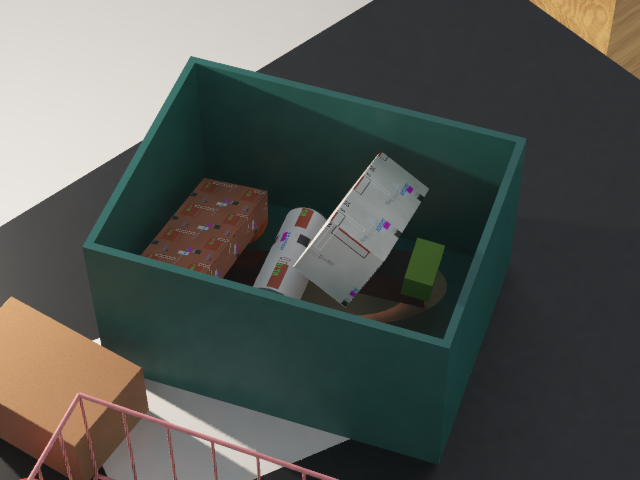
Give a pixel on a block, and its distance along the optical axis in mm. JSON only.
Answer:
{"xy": [422, 269], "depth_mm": 1766}

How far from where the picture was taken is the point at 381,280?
5.940 ft

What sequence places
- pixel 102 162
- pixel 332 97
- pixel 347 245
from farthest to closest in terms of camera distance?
1. pixel 102 162
2. pixel 332 97
3. pixel 347 245

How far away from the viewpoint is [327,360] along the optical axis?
1.717 meters

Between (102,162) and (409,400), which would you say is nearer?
(409,400)

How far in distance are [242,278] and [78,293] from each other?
197 millimetres

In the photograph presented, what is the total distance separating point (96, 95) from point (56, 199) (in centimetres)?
111.1

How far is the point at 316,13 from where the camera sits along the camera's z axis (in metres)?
3.267

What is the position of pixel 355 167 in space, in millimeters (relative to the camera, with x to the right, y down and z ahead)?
(42, -85, 1926)

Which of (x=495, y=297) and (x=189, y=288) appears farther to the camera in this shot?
(x=495, y=297)

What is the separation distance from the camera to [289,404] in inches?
71.19

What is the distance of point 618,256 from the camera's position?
198.0cm

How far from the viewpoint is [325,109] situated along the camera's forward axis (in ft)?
6.127

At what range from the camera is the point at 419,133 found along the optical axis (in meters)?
1.844

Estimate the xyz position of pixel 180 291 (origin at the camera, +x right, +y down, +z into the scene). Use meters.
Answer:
(-0.146, 0.054, 1.713)

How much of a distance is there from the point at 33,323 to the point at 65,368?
7.4cm

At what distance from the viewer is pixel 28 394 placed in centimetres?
176.0

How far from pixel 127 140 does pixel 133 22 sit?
319mm
